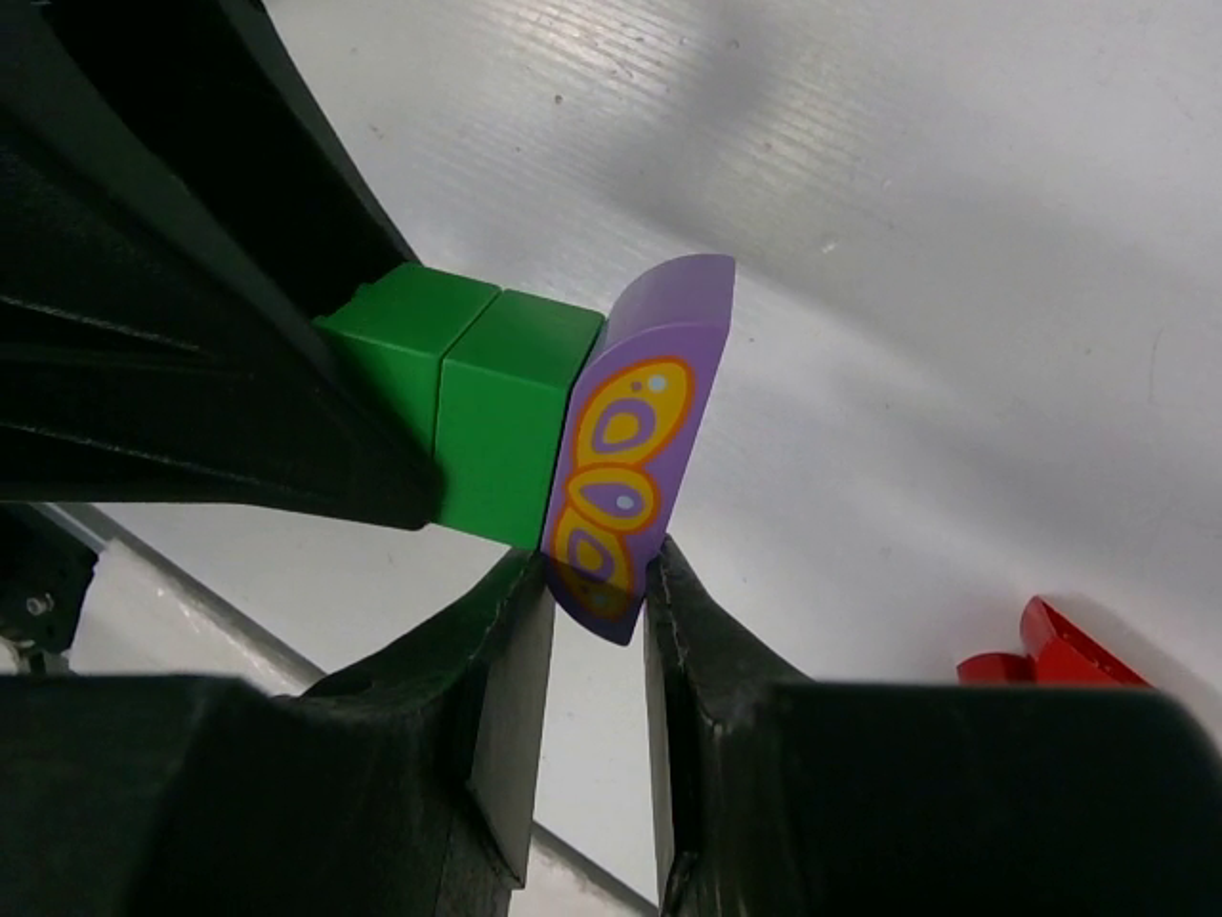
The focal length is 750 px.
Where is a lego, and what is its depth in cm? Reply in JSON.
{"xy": [510, 371], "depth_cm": 11.2}
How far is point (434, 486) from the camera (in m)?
0.122
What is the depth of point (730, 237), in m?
0.258
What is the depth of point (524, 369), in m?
0.113
